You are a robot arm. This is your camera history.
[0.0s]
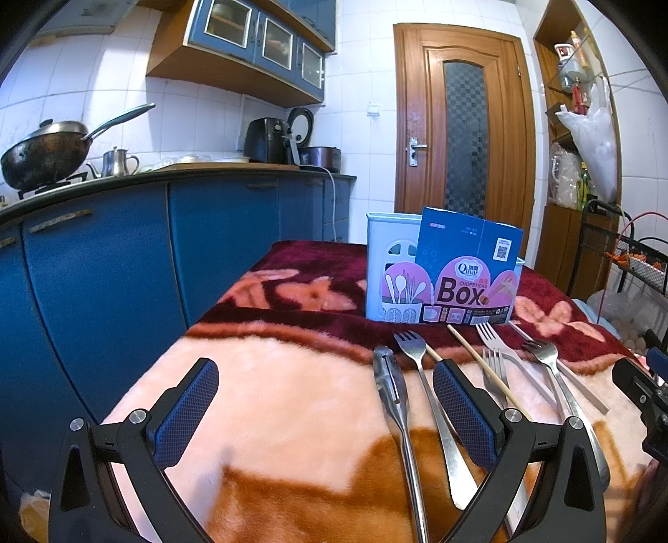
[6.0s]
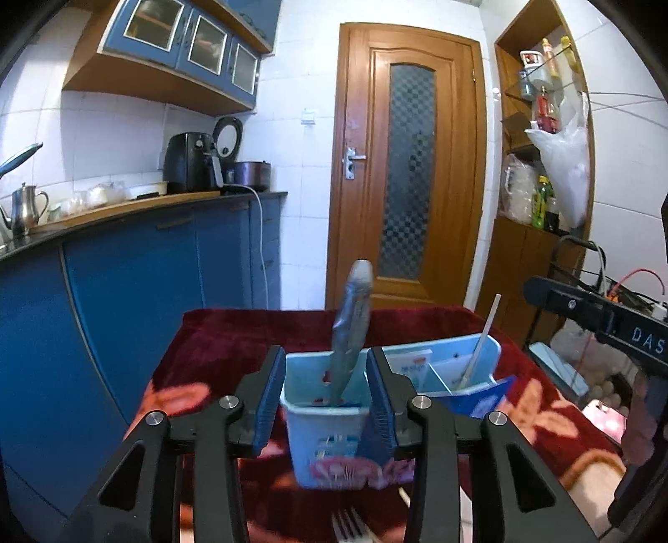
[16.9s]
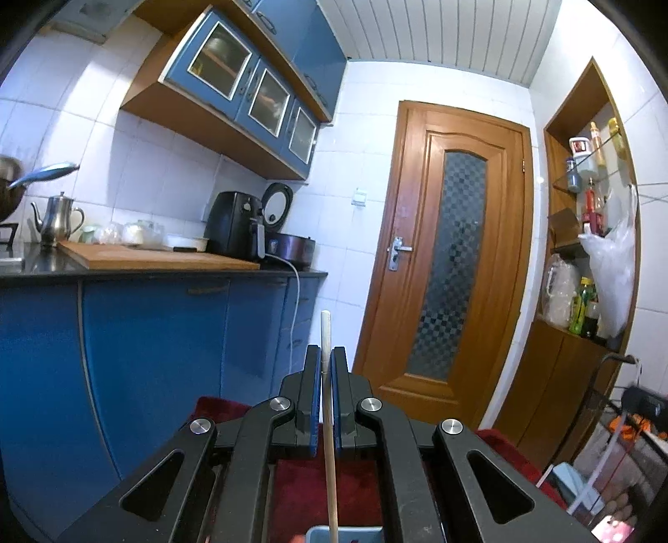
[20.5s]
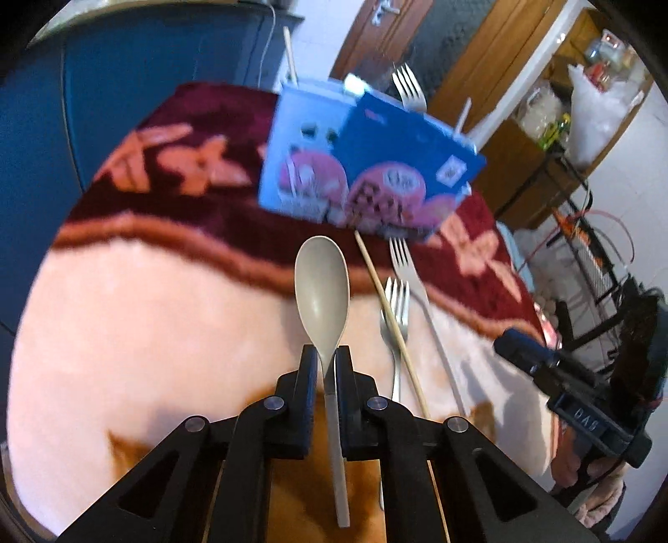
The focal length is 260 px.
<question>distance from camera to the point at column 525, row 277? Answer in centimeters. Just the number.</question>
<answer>45.6</answer>
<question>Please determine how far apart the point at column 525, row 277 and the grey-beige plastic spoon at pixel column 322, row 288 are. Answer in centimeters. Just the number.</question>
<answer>54.9</answer>
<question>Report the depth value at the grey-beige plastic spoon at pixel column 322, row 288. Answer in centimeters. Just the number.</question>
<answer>13.7</answer>
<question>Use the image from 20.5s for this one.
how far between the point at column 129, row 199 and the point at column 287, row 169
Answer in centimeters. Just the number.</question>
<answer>14.1</answer>
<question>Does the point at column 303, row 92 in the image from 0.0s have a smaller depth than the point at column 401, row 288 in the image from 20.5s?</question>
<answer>no</answer>
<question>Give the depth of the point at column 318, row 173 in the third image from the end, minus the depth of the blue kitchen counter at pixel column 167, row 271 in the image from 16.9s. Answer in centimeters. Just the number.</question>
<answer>85.7</answer>
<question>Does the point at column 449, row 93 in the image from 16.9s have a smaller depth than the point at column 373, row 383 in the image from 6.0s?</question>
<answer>no</answer>
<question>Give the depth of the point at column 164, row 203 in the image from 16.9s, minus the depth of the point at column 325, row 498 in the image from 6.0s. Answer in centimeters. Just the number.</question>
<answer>75.0</answer>
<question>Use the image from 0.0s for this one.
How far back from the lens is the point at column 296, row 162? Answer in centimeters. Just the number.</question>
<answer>112.8</answer>
